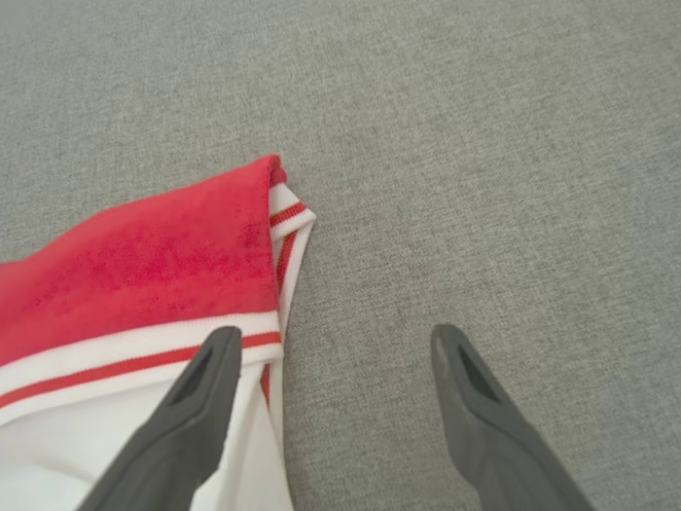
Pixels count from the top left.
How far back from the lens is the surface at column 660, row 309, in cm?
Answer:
13.7 cm
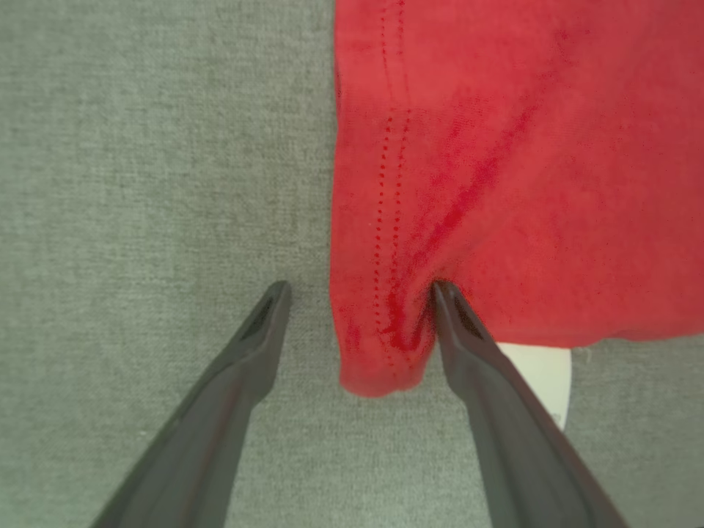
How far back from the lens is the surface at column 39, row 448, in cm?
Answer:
10.0 cm
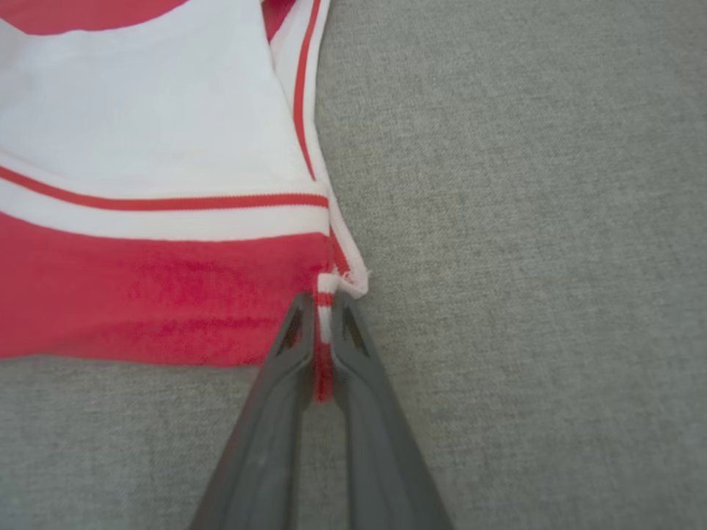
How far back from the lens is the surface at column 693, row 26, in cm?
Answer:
15.2 cm
